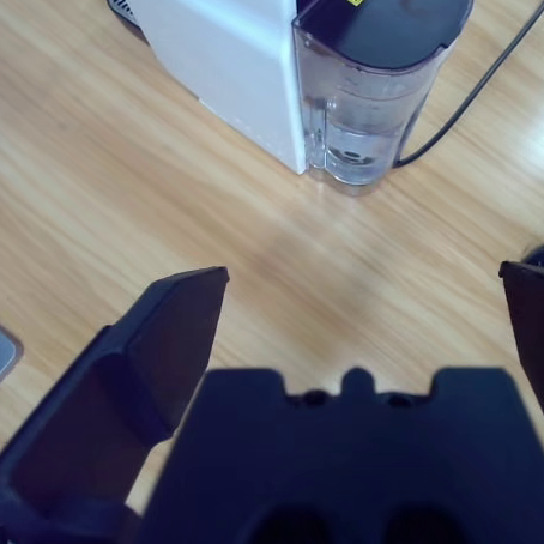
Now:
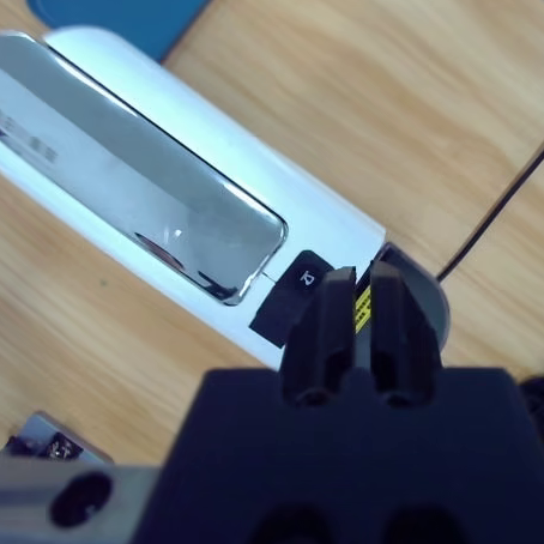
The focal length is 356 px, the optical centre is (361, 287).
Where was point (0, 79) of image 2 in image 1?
out of view
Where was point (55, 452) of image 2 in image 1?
out of view
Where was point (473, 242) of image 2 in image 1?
[468, 106]
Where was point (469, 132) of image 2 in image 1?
hidden
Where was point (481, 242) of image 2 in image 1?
[475, 107]
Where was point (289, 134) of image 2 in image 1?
hidden
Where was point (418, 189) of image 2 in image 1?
hidden
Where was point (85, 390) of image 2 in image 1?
[9, 250]
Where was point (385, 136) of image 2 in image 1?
hidden
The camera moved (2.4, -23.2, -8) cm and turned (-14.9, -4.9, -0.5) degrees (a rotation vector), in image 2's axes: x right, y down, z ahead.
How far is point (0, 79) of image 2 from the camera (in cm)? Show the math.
In image 1: out of view, so can't triangulate
Depth ≈ 15.4 cm
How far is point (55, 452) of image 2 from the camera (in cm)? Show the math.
In image 1: out of view, so can't triangulate
Depth ≈ 37.1 cm
